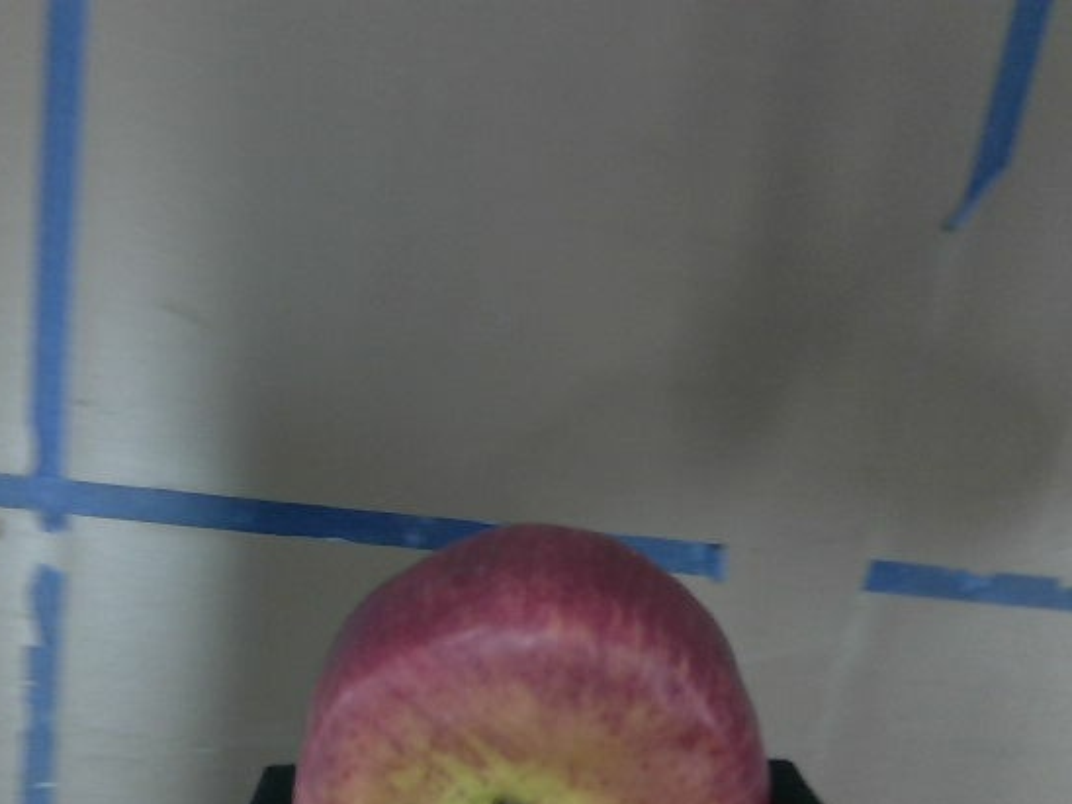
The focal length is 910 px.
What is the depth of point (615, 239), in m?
0.24
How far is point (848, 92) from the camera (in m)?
0.24
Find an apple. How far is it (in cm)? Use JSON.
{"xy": [533, 754], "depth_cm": 13.7}
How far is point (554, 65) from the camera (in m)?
0.23
